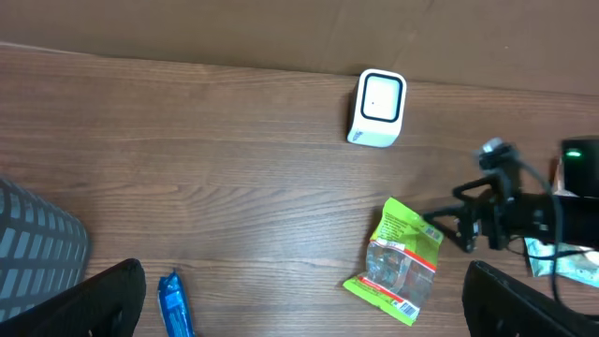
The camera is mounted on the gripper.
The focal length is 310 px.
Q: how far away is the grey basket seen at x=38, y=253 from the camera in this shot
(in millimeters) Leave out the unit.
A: 324
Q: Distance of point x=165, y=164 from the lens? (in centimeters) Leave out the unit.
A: 53
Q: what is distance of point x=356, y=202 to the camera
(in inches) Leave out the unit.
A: 22
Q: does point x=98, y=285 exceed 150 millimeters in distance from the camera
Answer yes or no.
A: No
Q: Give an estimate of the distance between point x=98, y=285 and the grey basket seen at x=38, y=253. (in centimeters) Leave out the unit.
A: 35
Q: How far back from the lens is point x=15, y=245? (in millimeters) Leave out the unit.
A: 286
